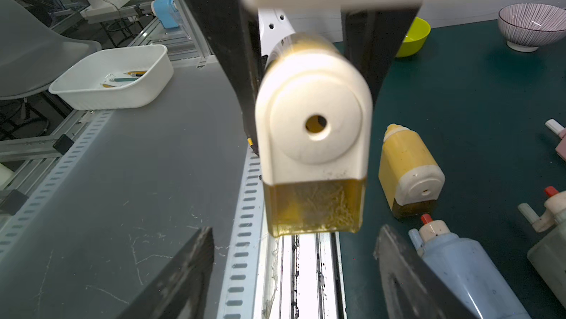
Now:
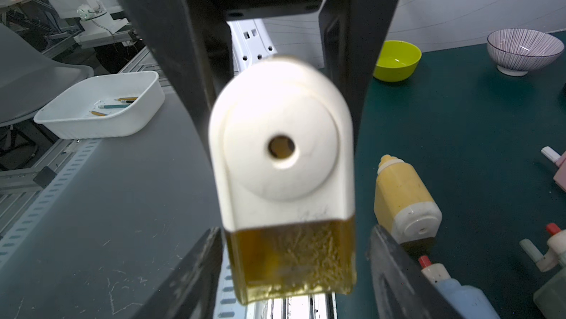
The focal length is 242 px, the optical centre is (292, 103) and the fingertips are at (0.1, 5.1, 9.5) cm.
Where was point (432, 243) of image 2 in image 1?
[434, 205]
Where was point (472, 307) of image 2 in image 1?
[469, 254]
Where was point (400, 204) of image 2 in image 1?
[405, 167]
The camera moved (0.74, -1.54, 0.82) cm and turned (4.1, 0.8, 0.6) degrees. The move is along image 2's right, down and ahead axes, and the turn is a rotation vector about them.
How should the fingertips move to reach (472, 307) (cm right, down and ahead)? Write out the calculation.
Same point in image 1: (469, 254)
Lens distortion: small, but non-square pixels can throw off triangulation
Depth by eye ≈ 17.9 cm
Right of the camera ≈ 13.4 cm
Down from the camera ≈ 14.1 cm
Offset = (right, down, depth) − fingertips = (13.4, 14.1, 17.9) − (0.1, 5.1, 9.5) = (13.3, 9.0, 8.4) cm
If I closed now, would that point be between the fingertips? no
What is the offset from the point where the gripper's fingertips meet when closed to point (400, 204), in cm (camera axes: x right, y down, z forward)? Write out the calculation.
Same point in image 1: (405, 167)
Lens distortion: small, but non-square pixels can throw off triangulation
Depth by eye ≈ 25.1 cm
Right of the camera ≈ 11.2 cm
Down from the camera ≈ 9.8 cm
Offset = (right, down, depth) − fingertips = (11.2, 9.8, 25.1) − (0.1, 5.1, 9.5) = (11.1, 4.7, 15.6) cm
If I closed now, would that point be between the fingertips? no
